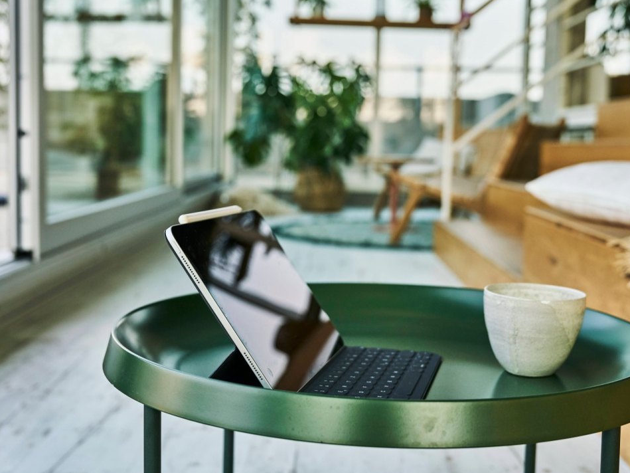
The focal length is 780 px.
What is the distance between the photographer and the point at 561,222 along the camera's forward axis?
189 centimetres

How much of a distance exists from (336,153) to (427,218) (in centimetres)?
94

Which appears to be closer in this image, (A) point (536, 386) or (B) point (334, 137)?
(A) point (536, 386)

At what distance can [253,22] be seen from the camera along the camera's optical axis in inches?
281

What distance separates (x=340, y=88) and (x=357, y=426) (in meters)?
6.01

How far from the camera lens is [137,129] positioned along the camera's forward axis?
13.5ft

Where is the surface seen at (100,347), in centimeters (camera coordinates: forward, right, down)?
(213, -59, 30)

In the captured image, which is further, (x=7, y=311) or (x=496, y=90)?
(x=496, y=90)

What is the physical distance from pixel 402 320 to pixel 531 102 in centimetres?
707

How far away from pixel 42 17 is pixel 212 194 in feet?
12.0

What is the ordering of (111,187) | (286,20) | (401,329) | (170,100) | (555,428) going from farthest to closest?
(286,20), (170,100), (111,187), (401,329), (555,428)

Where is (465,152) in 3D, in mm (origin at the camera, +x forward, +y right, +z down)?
(5743, 1117, -623)

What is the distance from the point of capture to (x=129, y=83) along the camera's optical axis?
3883mm

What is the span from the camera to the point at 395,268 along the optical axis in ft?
11.9

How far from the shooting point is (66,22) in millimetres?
2936

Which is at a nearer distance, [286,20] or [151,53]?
[151,53]

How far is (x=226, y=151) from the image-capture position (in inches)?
274

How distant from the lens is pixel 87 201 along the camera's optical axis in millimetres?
3324

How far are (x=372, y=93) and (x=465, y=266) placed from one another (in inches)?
181

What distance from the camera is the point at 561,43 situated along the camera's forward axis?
7.43m

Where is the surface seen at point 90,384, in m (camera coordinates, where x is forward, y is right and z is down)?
(1.83, -0.53, 0.35)

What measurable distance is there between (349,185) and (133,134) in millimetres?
3623

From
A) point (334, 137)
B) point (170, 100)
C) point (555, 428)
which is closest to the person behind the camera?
point (555, 428)
